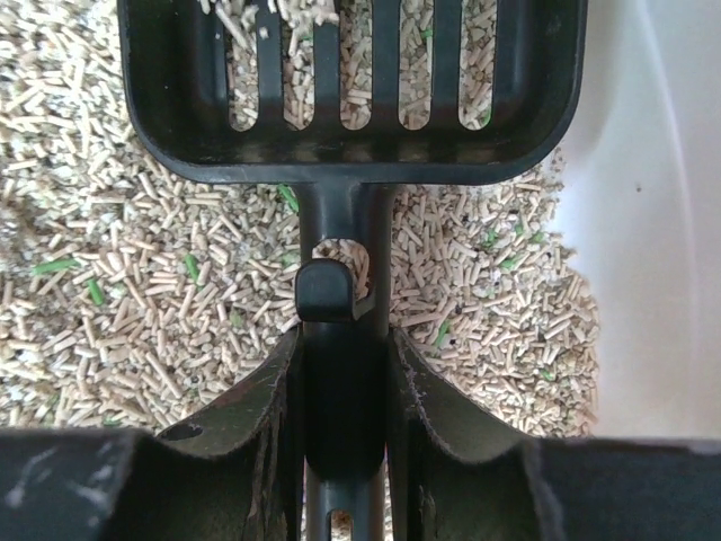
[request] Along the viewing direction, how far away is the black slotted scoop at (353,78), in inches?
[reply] 5.3 inches
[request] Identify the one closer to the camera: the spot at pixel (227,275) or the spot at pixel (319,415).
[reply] the spot at pixel (319,415)
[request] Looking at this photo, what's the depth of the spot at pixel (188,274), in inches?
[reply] 5.7 inches
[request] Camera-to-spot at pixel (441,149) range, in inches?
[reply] 5.1 inches
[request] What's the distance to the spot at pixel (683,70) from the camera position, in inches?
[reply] 5.8 inches
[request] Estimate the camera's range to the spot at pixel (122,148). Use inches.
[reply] 5.5 inches
